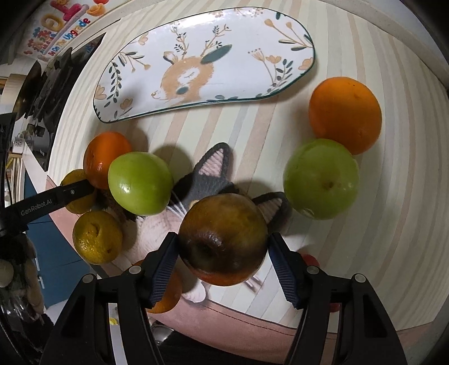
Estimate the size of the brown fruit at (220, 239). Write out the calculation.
True span ≈ 5.5 cm
Edges: (179, 239), (266, 239)
Span in pixels = 266 - 179 = 87 px
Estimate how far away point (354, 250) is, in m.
0.122
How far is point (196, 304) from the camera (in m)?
0.159
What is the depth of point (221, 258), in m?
0.091
